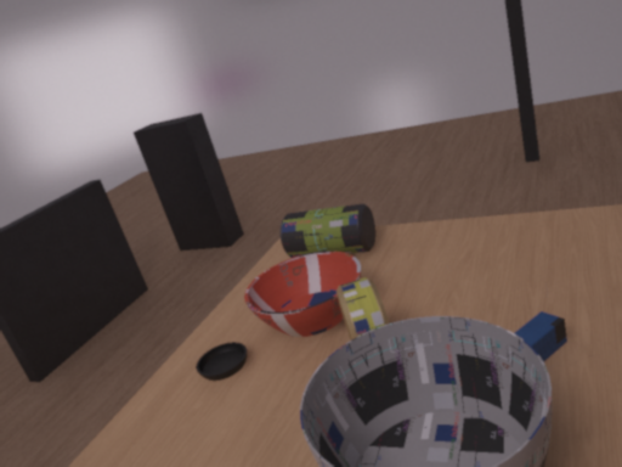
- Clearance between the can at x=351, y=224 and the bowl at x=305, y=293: 6 centimetres
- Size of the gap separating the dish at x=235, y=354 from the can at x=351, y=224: 19 centimetres
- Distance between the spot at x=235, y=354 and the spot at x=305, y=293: 12 centimetres
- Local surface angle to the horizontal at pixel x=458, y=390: 72°
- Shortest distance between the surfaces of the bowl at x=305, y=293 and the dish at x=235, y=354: 3 centimetres
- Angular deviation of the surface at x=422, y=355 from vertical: 11°
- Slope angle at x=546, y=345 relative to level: 90°
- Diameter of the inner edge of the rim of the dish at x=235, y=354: 5 centimetres
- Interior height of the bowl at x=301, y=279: 4 centimetres
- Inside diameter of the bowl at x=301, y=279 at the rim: 13 centimetres
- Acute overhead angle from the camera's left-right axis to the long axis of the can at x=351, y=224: 20°
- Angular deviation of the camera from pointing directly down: 68°
